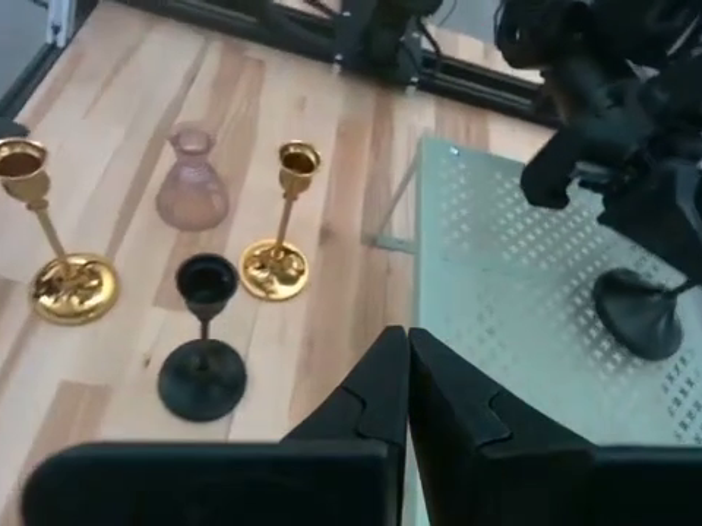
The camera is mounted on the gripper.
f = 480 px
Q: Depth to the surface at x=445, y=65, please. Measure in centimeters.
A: 70.4 cm
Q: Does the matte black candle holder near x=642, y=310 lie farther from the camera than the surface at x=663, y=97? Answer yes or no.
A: Yes
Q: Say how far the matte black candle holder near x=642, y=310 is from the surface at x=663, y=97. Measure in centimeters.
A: 14.8 cm
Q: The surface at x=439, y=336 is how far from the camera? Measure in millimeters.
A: 294 mm
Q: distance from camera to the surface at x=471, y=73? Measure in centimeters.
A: 71.1 cm
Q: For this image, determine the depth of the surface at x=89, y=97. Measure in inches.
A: 20.7 in
